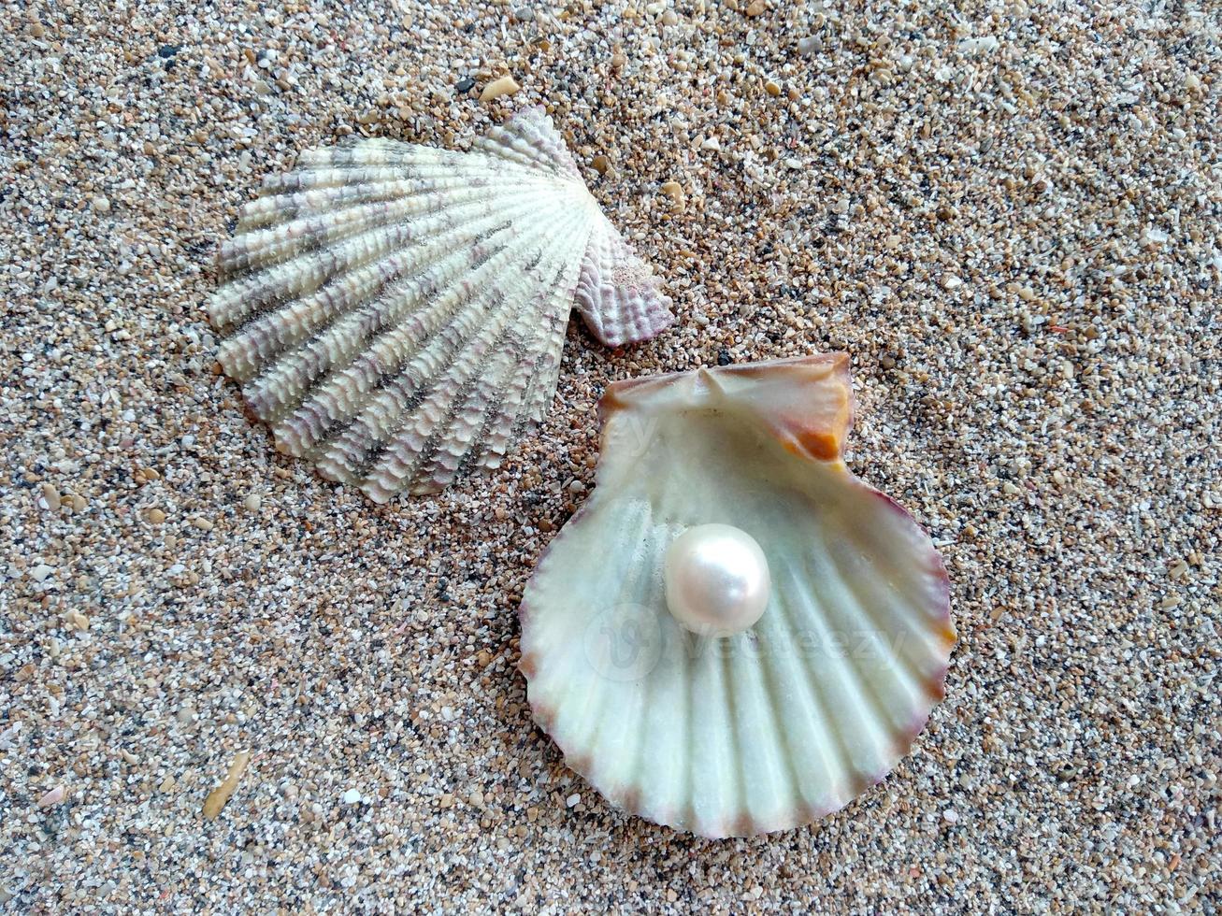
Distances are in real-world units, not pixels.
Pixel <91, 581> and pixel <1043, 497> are 9.1 centimeters apart.
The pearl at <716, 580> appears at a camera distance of 8.7 centimeters.
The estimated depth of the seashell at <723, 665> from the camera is 9.6 centimeters.
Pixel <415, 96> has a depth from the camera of 9.7 centimeters.
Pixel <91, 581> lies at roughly 9.3 centimeters from the camera.
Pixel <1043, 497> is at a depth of 9.9 centimeters.
